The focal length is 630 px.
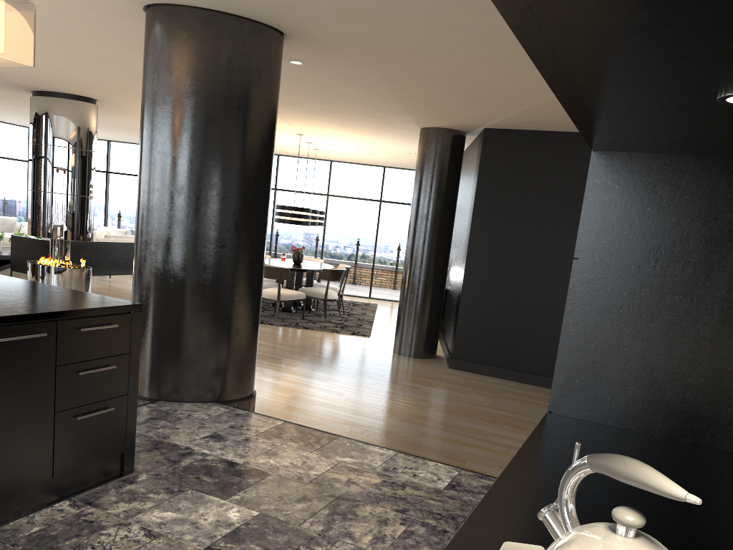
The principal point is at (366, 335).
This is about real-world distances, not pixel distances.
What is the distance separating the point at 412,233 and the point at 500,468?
12.8 feet

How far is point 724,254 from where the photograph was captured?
1768 mm

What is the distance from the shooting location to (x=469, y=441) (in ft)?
16.0

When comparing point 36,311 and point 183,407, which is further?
point 183,407

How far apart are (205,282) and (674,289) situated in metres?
3.09

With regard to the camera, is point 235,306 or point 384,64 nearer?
point 235,306

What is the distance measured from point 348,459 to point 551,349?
396 centimetres

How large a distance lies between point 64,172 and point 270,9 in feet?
18.1

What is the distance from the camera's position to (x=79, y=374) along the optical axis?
8.85ft

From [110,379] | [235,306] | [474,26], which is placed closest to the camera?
[110,379]

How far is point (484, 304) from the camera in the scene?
7184 millimetres

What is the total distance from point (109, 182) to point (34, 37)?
12925mm

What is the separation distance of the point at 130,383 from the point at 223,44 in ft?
7.43

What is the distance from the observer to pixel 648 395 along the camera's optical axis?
6.21 ft

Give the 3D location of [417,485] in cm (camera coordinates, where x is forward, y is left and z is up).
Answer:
(337, -27, -80)

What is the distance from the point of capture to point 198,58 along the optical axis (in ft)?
12.9

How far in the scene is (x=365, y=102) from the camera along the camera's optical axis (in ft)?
20.6

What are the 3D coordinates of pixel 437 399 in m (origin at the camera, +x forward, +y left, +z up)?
(5.98, -0.67, -0.61)

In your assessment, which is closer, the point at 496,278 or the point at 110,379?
the point at 110,379

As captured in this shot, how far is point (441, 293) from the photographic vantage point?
305 inches

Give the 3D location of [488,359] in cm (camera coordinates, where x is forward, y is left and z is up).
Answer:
(723, -140, -28)

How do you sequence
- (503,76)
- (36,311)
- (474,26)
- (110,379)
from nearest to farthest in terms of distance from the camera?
(36,311) < (110,379) < (474,26) < (503,76)

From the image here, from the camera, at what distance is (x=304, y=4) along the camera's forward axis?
360 cm
